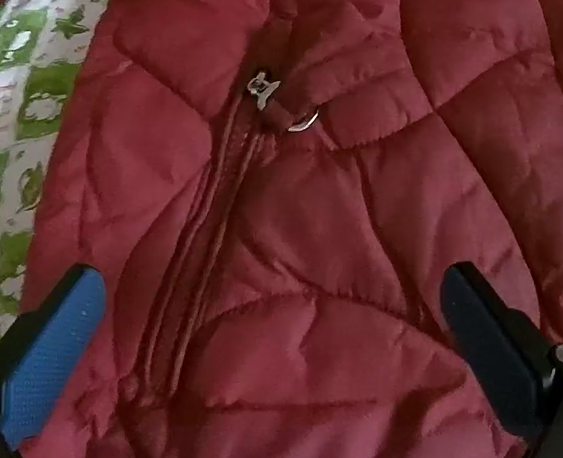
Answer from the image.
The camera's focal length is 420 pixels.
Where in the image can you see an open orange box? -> Not in this picture
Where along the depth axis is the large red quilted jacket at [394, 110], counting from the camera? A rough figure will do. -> 6 inches
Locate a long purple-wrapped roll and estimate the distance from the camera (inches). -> Can't see any long purple-wrapped roll
